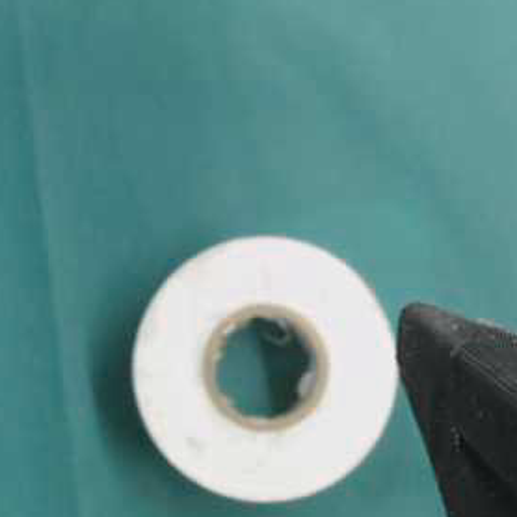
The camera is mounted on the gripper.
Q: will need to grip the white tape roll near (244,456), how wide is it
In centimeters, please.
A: 7.6cm
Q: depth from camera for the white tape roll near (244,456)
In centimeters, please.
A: 34.1cm
